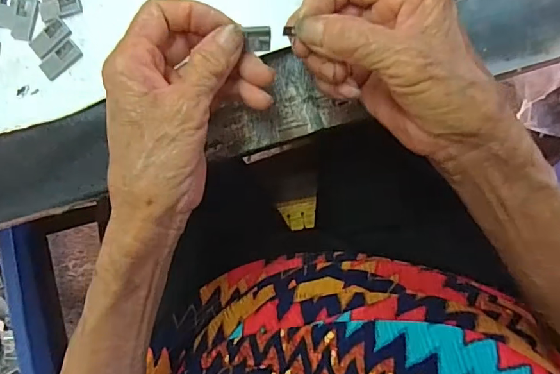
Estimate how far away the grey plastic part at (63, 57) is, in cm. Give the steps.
Edge pixels: (44, 74), (78, 46)
True span ≈ 2.9 cm
Span in the image = √((78 - 44)² + (74 - 46)²) = 44 px
Focal length ≈ 480 px
Depth = focal length · true span / span in the image = 480 · 2.9 / 44 = 31.6 cm
